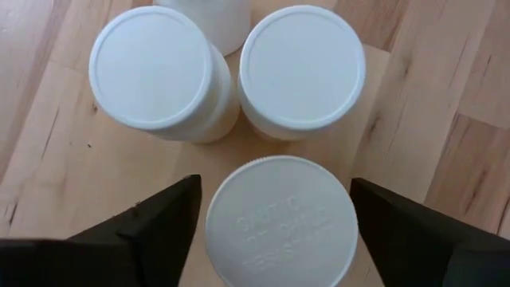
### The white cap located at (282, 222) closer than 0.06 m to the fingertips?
yes

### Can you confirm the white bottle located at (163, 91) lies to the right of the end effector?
no

